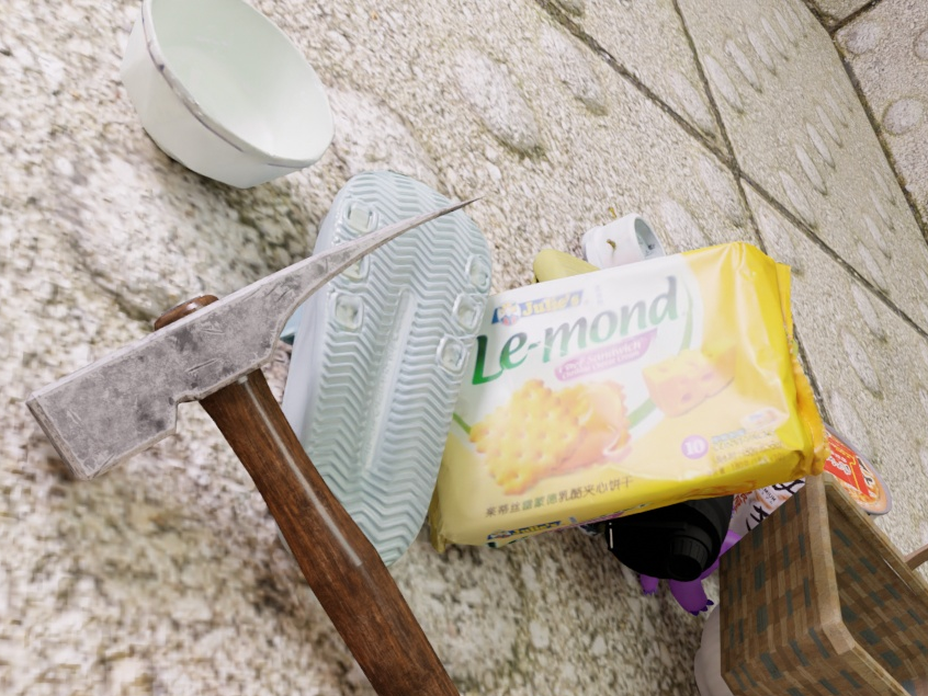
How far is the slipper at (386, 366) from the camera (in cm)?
55.4
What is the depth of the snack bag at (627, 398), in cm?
60.8
